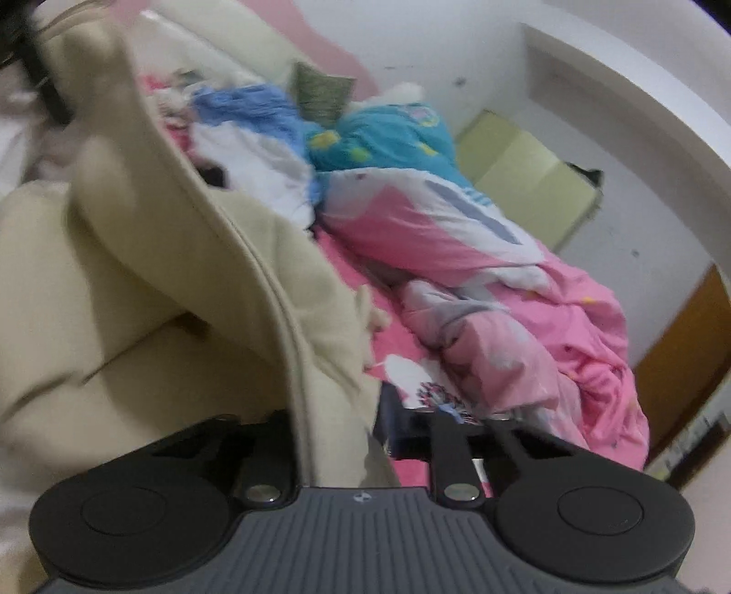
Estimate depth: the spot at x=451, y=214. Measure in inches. about 25.4 inches
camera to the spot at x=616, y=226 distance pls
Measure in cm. about 193.5 centimeters
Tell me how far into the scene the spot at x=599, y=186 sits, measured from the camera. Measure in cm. about 171.3 centimeters
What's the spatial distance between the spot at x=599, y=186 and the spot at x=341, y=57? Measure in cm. about 173.2 centimeters
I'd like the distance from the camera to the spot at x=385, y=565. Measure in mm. about 40 millimeters
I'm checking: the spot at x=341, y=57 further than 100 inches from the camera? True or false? false
